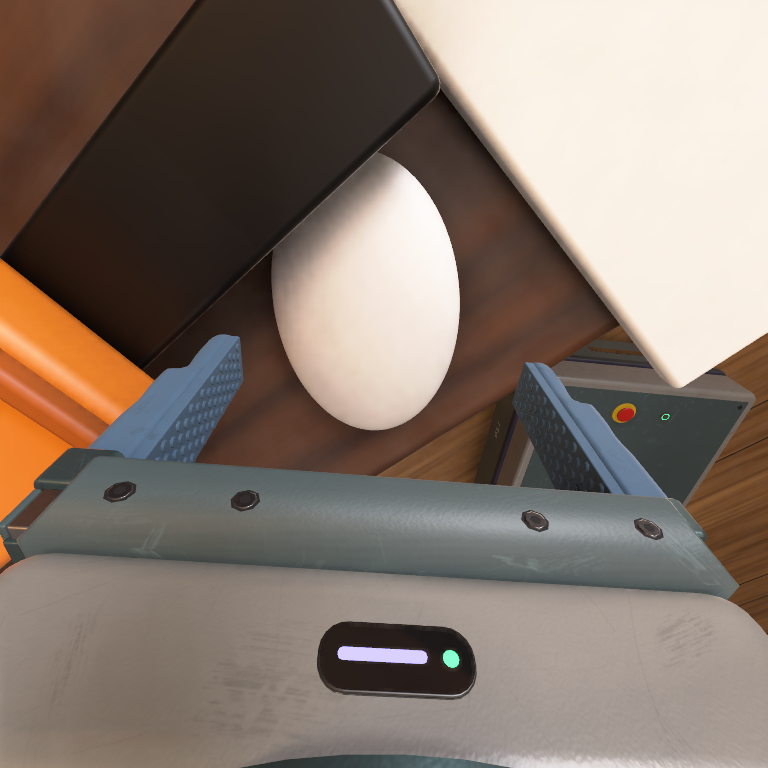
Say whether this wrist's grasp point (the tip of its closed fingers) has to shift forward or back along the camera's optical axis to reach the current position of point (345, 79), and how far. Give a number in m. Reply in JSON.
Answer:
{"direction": "back", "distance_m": 0.044}

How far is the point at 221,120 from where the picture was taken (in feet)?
0.408

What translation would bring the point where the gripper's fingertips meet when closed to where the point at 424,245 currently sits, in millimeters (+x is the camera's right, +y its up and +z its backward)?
(17, 50, 1)

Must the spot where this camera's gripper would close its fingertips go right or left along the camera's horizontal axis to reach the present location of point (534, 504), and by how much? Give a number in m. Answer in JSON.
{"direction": "right", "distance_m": 0.029}

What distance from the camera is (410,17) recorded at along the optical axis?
14.0 centimetres

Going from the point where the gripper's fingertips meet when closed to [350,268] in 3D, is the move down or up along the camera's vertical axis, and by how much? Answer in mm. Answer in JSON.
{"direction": "up", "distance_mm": 42}

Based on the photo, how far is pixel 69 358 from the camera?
5.35 inches

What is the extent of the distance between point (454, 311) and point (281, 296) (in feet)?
0.258

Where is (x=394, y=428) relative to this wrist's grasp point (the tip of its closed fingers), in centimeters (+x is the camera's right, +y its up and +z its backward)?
(0.7, -3.3, -8.6)

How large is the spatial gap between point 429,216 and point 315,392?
0.103 metres

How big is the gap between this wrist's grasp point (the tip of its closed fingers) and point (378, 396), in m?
0.040

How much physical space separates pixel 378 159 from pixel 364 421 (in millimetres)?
124

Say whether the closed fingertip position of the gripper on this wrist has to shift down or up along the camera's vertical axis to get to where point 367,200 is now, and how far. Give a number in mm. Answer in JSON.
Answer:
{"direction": "up", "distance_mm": 65}

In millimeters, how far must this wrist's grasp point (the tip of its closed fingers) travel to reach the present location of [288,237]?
69

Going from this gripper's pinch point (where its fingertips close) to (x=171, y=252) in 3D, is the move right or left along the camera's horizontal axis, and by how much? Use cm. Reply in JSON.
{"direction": "left", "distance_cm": 7.4}

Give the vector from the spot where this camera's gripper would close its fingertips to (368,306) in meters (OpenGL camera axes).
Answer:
(-0.006, 0.028, -0.010)

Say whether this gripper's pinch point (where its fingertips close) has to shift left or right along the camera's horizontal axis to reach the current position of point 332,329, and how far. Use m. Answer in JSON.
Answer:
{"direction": "left", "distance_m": 0.022}

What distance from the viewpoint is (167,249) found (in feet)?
0.470

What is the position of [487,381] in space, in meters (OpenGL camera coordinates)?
(0.060, 0.001, -0.234)

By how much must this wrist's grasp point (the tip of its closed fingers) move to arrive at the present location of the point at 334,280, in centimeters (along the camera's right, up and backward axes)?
(-2.0, 3.8, -0.7)
